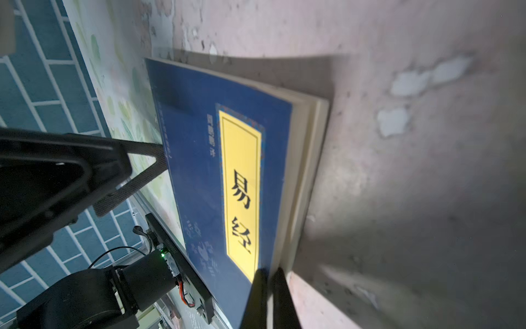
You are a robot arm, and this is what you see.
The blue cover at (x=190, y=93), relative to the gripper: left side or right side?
left
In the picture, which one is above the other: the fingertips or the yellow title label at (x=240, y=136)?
the yellow title label at (x=240, y=136)
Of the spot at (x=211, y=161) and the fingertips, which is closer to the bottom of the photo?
the fingertips
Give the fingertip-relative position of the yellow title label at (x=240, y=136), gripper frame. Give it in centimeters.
left 1.0 centimetres, up 6.6 centimetres and forward 1.1 centimetres
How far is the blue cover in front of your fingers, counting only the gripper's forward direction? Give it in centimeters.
3.6 centimetres
